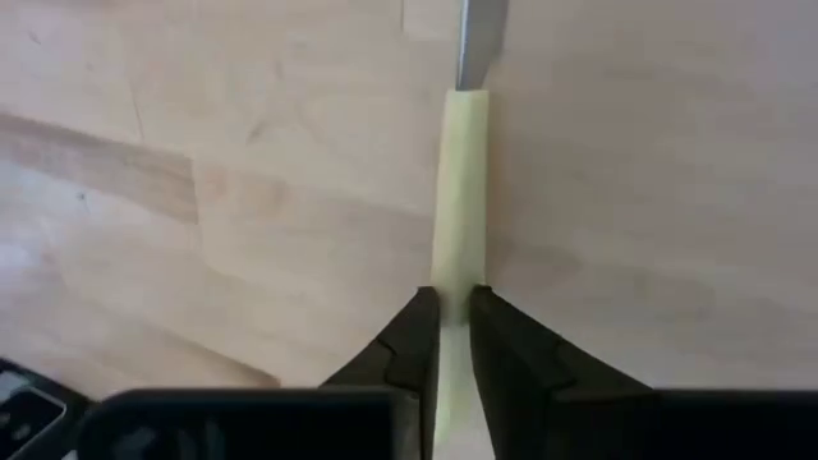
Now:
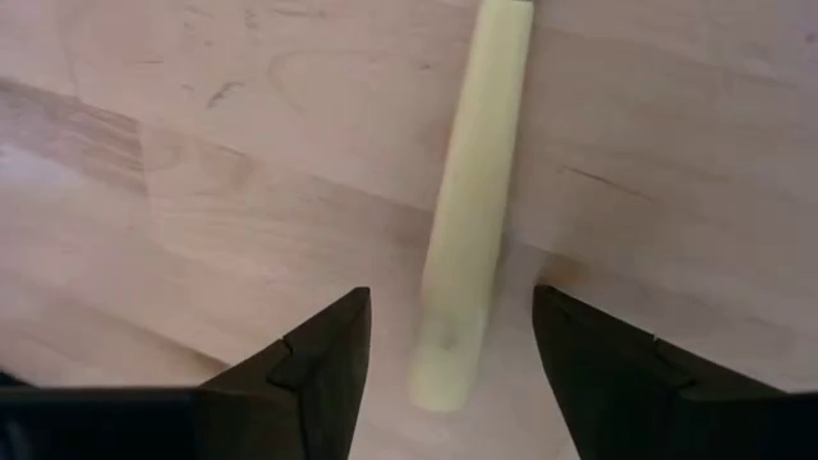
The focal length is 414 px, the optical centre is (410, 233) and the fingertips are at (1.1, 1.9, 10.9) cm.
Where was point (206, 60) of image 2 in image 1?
[243, 103]
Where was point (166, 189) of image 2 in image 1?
[216, 217]
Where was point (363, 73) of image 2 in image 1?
[372, 106]
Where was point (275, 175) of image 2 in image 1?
[306, 197]
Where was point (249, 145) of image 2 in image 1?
[283, 172]
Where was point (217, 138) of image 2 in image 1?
[257, 169]
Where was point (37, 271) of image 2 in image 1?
[112, 299]
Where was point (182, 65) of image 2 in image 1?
[225, 109]
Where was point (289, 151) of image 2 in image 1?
[316, 175]
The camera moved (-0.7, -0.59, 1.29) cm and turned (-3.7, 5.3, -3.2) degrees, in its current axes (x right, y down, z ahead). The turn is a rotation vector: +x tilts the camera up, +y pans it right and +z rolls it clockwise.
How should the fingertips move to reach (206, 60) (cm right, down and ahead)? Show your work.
Match in image 1: (243, 103)
Lens distortion: small
Corrected for the turn = (243, 103) rotated by (3.7, -5.3, 3.2) degrees = (201, 56)
Parallax in x = 201 - 206 = -5 px, too small to triangulate
Depth by eye ≈ 10.2 cm
Right of the camera = (x - centre x) × depth / focal length = (206 - 410) × 10.2 / 414 = -5.0 cm
Down from the camera = (y - centre y) × depth / focal length = (60 - 233) × 10.2 / 414 = -4.3 cm
Offset = (right, down, depth) - fingertips = (-5.0, -4.3, 10.2) - (1.1, 1.9, 10.9) = (-6.1, -6.2, -0.7) cm
Between the fingers? no
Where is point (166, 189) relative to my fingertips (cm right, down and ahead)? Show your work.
Match in image 1: (216, 217)
Lens distortion: small
Corrected for the turn = (216, 217) rotated by (3.7, -5.3, 3.2) degrees = (168, 176)
Parallax in y = 176 - 189 = -13 px
Pixels from centre = 176 - 233 = -57 px
Depth = (focal length × move down - pixels from centre × move ahead) / parallax = (414 × (-0.59) - (-57) × 1.29) / (-13) = (-244.26 - (-73.53)) / (-13) = -170.73 / (-13) = 13.1 cm
Right of the camera = (x - centre x) × depth / focal length = (166 - 410) × 13.1 / 414 = -7.7 cm
Down from the camera = (y - centre y) × depth / focal length = (189 - 233) × 13.1 / 414 = -1.4 cm
Offset = (right, down, depth) - fingertips = (-7.7, -1.4, 13.1) - (1.1, 1.9, 10.9) = (-8.8, -3.3, 2.2) cm
Between the fingers? no
